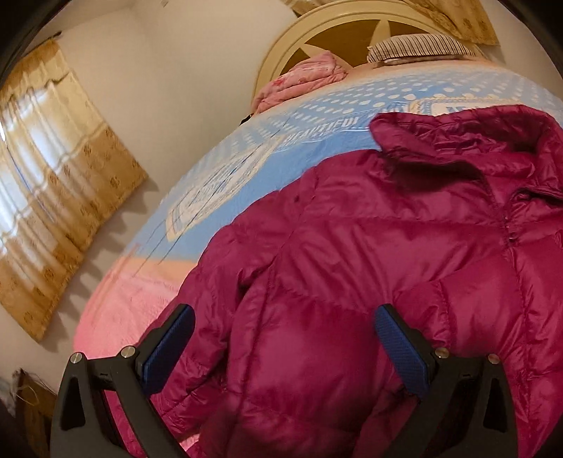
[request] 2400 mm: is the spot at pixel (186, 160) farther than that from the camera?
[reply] No
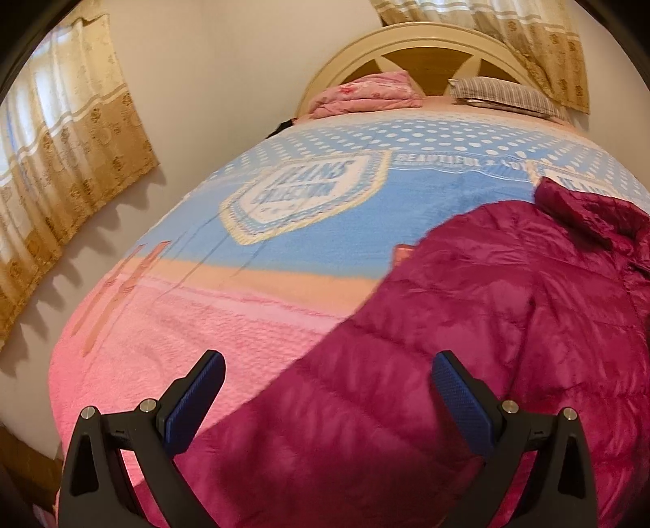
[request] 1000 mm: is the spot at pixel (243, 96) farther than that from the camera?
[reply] Yes
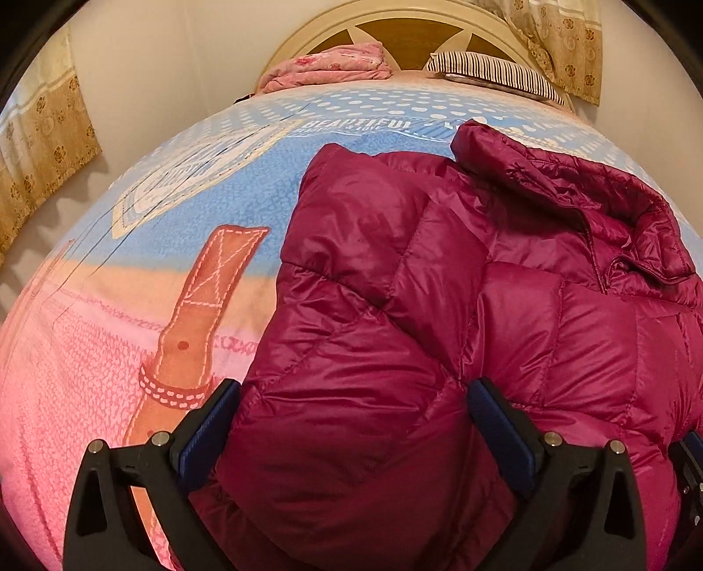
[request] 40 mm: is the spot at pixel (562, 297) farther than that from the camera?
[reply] Yes
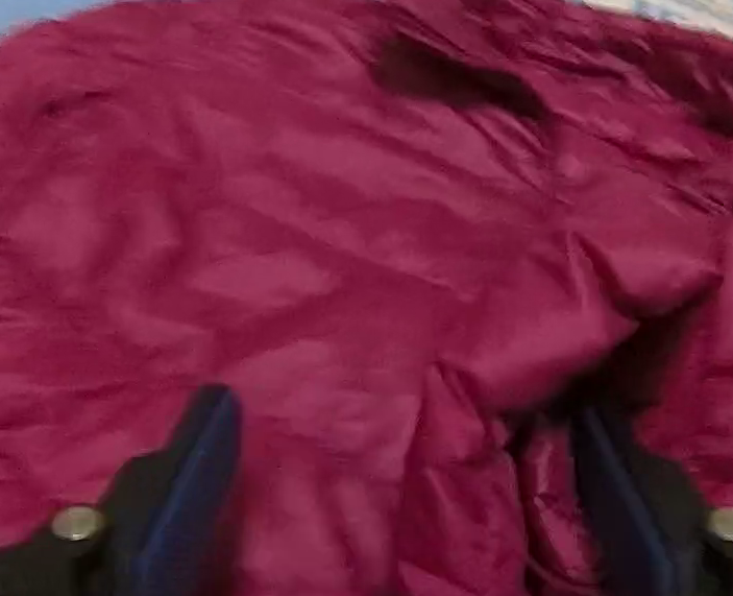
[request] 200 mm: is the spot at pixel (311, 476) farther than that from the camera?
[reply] No
